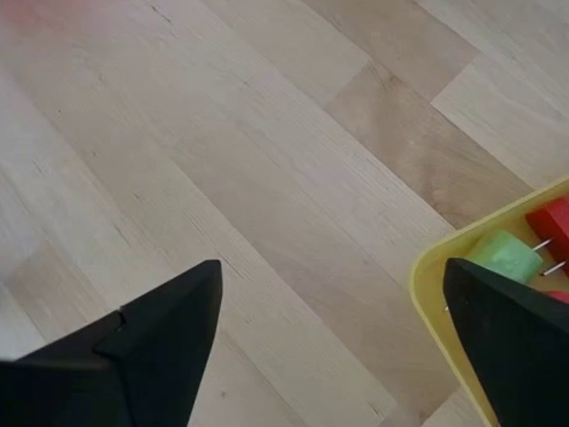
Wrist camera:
- which farther the spot at pixel (x=210, y=409) vs the spot at pixel (x=219, y=42): the spot at pixel (x=219, y=42)
- true distance the spot at pixel (x=219, y=42) to the spot at pixel (x=245, y=29): 2.1 centimeters
- estimated depth of the spot at pixel (x=454, y=12): 24.6 centimeters
- the spot at pixel (x=431, y=357) camera depth: 21.3 centimeters
- measured depth of the spot at pixel (x=485, y=108): 23.2 centimeters
- measured depth of the spot at pixel (x=471, y=48): 24.0 centimeters
- Distance (the spot at pixel (x=454, y=12), the spot at pixel (x=431, y=357)): 21.3 centimeters
- the spot at pixel (x=245, y=29) depth estimate: 27.4 centimeters
